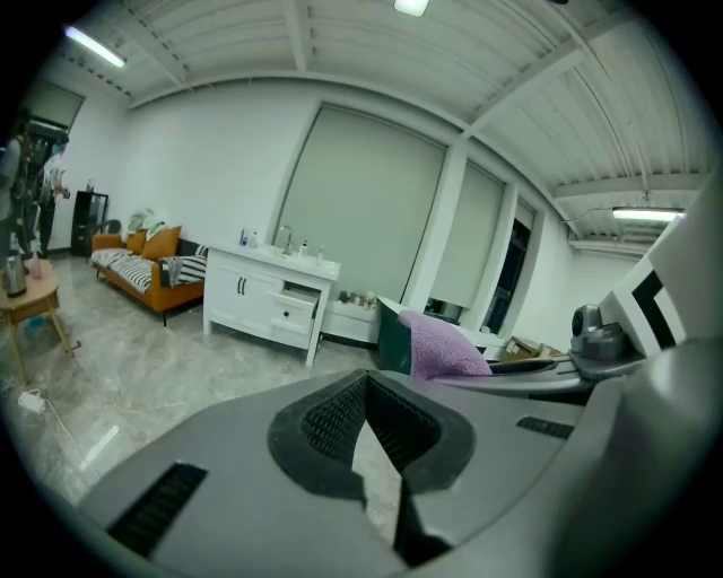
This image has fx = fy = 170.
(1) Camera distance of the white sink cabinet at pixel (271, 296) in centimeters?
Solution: The camera sees the white sink cabinet at pixel (271, 296) at a depth of 92cm.
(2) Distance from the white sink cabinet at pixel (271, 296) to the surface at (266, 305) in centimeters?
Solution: From the surface at (266, 305) to the white sink cabinet at pixel (271, 296) it is 28cm.
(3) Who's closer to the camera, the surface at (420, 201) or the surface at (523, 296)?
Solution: Checking the surface at (420, 201) against the surface at (523, 296), the one with less depth is the surface at (420, 201).
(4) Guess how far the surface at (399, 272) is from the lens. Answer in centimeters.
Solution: The surface at (399, 272) sits 188cm from the camera.
